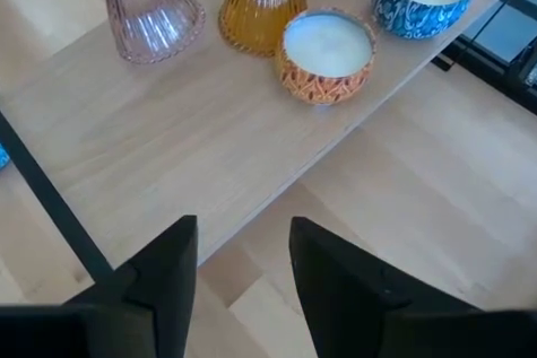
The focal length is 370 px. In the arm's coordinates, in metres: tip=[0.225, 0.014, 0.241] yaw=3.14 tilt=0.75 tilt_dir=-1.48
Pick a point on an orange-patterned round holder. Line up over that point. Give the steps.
Orange-patterned round holder: pixel (326, 52)
Where the gripper would land: (250, 294)
Error right in the picture ≈ 0.053 m
Error up in the picture ≈ 0.133 m
Picture right, in the arm's axes = (cos(yaw), sin(yaw)) = (cos(3.14), sin(3.14)) = (-1.000, 0.002)
Picture up, in the arm's axes = (-sin(yaw), cos(yaw)) = (-0.002, -1.000)
Move = error right × picture right + error up × picture up = 0.053 × (-1.000, 0.002) + 0.133 × (-0.002, -1.000) = (-0.053, -0.133) m
New position = tip + move = (0.225, 0.014) + (-0.053, -0.133) = (0.172, -0.119) m
Distance to move = √((-0.053)² + (-0.133)²) = 0.143 m
Lined up to begin with (within 0.02 m)? 0.143 ≥ 0.02, so no
